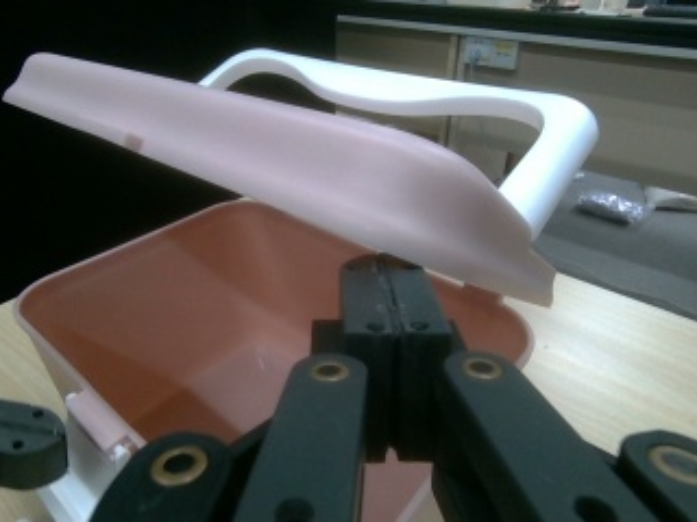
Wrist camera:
Now determine: the spot at (319, 140) or the spot at (602, 436), which is farther from the camera?
[A] the spot at (602, 436)
[B] the spot at (319, 140)
A
Now determine: the spot at (597, 392) or the spot at (676, 144), which is farther from the camera?
[A] the spot at (597, 392)
[B] the spot at (676, 144)
B
Now determine: the spot at (687, 103) or the spot at (297, 203), which is farther from the camera?
[A] the spot at (687, 103)
[B] the spot at (297, 203)
A
How far back from the lens is the spot at (510, 344)?
[A] 14 cm
[B] 22 cm
B
